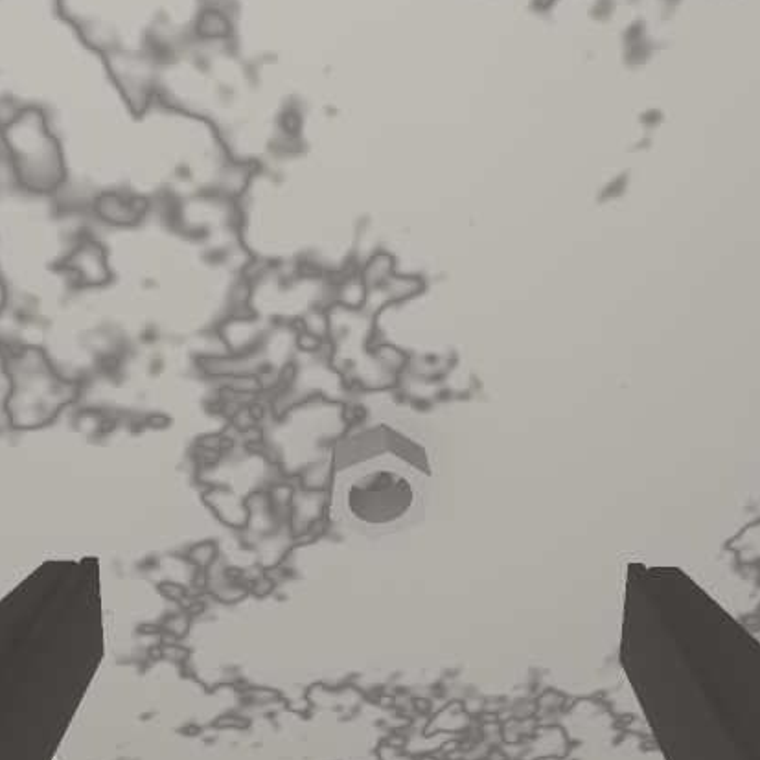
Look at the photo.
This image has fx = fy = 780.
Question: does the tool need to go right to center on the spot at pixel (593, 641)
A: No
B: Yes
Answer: B: Yes

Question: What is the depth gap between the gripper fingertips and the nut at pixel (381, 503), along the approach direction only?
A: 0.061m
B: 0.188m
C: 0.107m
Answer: A: 0.061m

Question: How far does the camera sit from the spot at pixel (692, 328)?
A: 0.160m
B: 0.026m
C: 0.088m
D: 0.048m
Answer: A: 0.160m

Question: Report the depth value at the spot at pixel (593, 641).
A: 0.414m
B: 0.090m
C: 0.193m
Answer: C: 0.193m

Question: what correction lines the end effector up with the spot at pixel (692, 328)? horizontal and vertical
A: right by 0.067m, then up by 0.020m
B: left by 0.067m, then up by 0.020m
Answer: A: right by 0.067m, then up by 0.020m

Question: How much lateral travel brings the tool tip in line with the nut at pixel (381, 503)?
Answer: right by 0.003m

